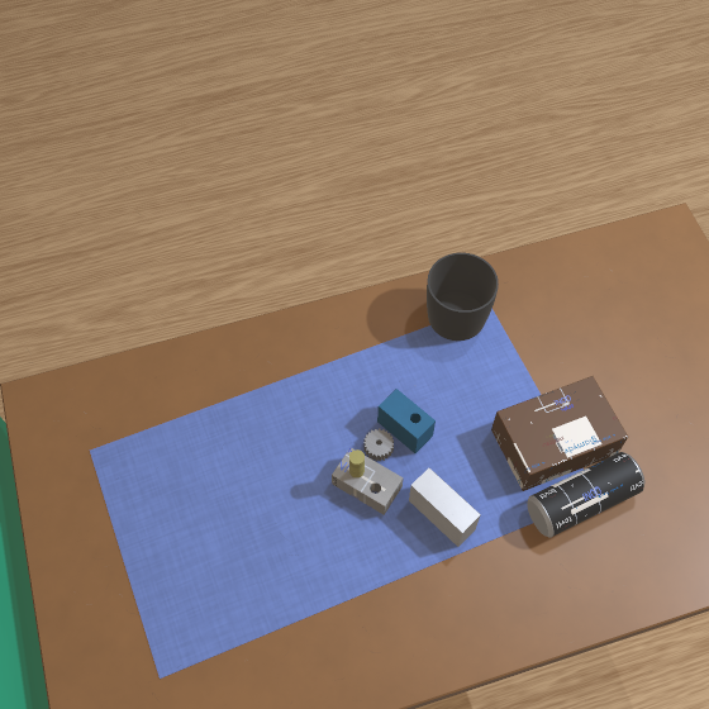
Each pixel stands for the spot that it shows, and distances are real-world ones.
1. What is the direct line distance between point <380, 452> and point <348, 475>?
55 millimeters
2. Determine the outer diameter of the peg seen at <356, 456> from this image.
18 millimeters
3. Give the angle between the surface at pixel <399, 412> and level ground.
1°
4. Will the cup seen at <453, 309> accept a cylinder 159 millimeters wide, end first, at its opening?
No
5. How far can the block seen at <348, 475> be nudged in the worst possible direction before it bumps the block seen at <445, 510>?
16 millimeters
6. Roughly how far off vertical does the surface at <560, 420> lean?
90°
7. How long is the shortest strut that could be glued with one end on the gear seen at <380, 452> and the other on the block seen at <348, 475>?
10 millimeters
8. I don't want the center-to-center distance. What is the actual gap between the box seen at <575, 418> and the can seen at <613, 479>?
7 millimeters
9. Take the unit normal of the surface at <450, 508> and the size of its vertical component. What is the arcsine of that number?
89°
